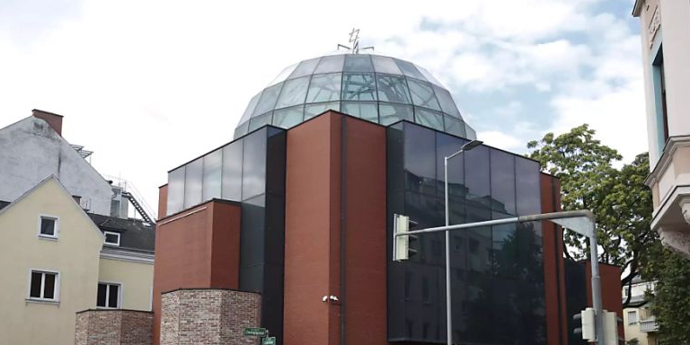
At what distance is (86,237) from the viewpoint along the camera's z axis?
44.8 m

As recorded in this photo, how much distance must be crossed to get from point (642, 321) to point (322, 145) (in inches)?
2063

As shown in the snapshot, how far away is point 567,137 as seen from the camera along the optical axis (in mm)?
48736

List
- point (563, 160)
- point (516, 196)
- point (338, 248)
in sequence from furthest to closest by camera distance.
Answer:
point (563, 160) > point (516, 196) > point (338, 248)

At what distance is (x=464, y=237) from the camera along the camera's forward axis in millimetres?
31607

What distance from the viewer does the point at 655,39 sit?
52.0 ft

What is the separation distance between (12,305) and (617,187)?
98.6 feet

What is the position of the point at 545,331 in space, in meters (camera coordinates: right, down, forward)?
(7.64, 6.03, 33.86)

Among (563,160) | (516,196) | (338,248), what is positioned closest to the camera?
(338,248)

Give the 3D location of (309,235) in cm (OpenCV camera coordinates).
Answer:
(-118, 210, 2950)

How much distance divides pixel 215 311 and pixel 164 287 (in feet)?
20.4

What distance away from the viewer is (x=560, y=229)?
37.6 meters

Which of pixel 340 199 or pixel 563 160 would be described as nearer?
pixel 340 199

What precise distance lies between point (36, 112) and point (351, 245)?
35114mm

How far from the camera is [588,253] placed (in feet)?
157

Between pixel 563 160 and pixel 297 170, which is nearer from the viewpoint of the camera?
pixel 297 170

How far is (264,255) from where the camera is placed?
3003 cm

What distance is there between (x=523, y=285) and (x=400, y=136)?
770cm

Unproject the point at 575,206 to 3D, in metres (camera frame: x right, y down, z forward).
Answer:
(11.98, 1.75, 46.32)

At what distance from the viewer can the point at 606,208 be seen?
45.2m

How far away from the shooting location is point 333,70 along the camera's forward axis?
3779 centimetres

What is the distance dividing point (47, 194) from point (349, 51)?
54.5ft

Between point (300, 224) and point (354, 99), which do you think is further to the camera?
point (354, 99)
